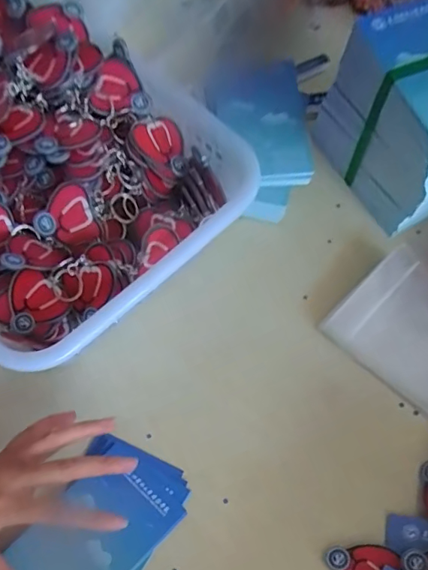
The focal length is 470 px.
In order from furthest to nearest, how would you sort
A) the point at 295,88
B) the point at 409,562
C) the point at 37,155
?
1. the point at 295,88
2. the point at 37,155
3. the point at 409,562

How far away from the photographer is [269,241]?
0.472m

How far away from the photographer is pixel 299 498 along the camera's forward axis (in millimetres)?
351

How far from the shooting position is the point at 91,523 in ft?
0.928

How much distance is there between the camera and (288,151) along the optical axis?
0.507m

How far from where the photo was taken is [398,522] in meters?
0.337

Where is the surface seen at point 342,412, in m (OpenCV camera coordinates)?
(0.109, 0.116, 0.398)

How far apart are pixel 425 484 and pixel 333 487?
69 millimetres

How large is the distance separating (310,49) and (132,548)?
56.1cm

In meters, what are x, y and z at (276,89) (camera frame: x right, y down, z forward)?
(0.056, -0.169, 0.533)

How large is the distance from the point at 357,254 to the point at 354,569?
0.931ft

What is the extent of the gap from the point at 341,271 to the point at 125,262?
20.6 centimetres

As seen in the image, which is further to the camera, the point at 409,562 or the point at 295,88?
the point at 295,88

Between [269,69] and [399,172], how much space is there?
17.8 cm

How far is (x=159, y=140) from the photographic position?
45.7 centimetres

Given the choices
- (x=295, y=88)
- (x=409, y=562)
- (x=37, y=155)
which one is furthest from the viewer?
(x=295, y=88)

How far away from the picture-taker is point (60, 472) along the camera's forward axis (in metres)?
0.301

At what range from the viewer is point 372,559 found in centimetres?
32.0

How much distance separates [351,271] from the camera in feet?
1.542

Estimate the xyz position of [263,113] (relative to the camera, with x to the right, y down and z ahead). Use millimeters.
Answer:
(42, -146, 522)

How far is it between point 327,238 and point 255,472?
0.235 meters
